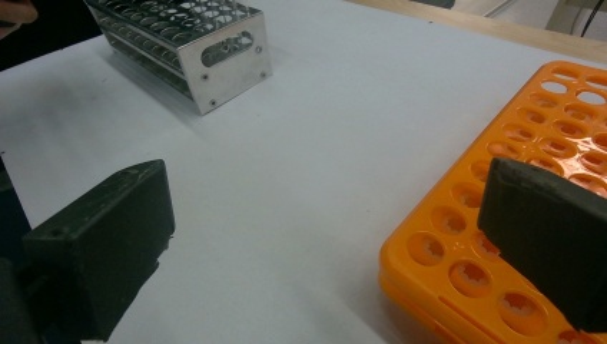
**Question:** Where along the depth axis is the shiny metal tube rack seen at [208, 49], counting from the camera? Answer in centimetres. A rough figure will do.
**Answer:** 30 centimetres

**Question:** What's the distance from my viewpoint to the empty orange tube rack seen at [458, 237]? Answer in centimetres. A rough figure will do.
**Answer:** 16 centimetres

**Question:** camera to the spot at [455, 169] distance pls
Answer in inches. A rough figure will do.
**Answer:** 7 inches

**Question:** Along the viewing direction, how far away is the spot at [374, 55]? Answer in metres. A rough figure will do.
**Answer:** 0.38 metres

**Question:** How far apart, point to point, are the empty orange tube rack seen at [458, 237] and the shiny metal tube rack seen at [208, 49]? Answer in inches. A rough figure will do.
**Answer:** 11 inches

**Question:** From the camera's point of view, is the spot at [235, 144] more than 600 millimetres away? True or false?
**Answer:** False

